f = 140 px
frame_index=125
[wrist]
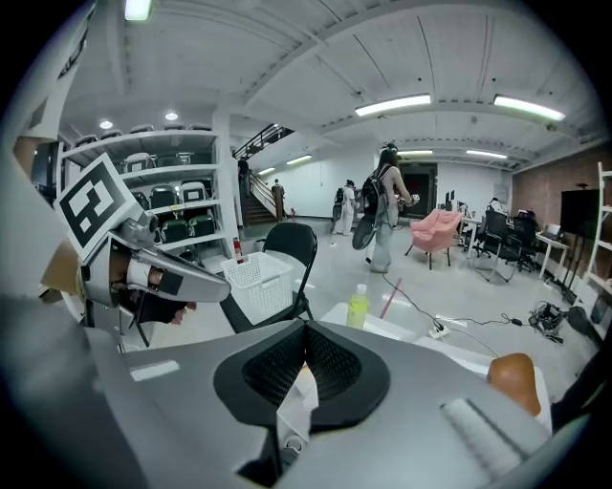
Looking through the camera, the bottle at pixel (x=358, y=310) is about 0.41m away.
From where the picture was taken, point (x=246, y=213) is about 4.73m away.
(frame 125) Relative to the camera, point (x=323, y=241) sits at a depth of 3.39m.
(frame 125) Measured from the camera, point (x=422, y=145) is 3.01m away.
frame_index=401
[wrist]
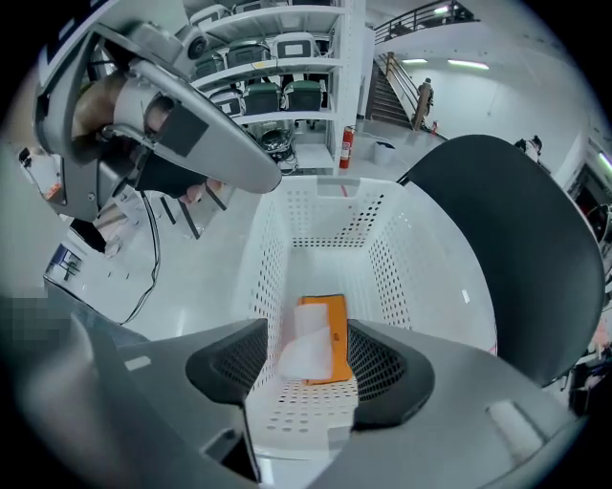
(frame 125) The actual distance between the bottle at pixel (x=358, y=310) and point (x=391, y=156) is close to 1.70m.
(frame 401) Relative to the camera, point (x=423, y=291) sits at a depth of 0.18m.
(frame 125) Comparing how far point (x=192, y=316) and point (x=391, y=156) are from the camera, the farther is point (x=391, y=156).
